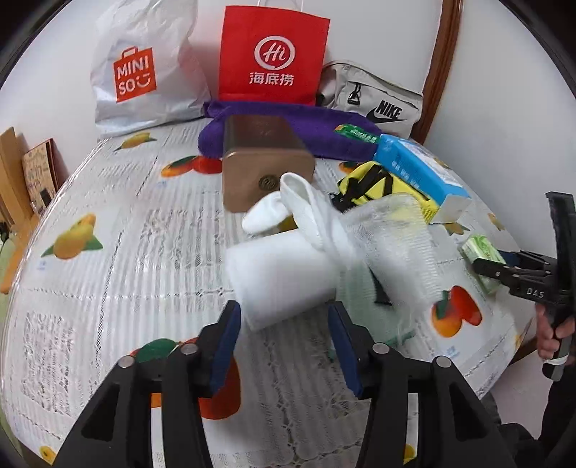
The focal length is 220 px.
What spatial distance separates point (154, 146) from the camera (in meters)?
0.28

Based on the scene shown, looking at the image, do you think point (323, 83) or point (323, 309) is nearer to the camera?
point (323, 309)

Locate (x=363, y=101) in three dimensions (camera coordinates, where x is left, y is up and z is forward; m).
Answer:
(-0.198, 0.373, 0.437)

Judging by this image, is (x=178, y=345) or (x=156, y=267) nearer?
(x=178, y=345)

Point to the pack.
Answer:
[482,252]

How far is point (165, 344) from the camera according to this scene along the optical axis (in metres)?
0.12

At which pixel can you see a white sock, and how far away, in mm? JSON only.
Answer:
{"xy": [299, 202], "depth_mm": 136}

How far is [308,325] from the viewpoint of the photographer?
0.14 m

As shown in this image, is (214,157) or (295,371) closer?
(295,371)

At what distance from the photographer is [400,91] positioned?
44.2 centimetres

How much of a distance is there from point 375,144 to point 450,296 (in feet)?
0.87

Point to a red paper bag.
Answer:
(274, 54)

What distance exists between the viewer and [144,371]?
0.06m

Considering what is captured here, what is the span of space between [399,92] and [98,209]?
2.363 feet

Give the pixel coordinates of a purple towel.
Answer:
[324,133]

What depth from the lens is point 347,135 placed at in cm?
40.3

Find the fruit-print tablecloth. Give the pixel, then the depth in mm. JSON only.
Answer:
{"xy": [119, 223], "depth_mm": 172}

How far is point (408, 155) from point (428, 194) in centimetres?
6.7

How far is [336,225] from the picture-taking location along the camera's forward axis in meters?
0.13

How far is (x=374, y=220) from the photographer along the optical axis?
0.14 metres

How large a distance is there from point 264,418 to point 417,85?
37.83 inches

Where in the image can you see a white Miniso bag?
(144, 65)

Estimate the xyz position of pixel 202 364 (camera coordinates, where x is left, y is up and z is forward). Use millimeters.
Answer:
(30, -42, 69)
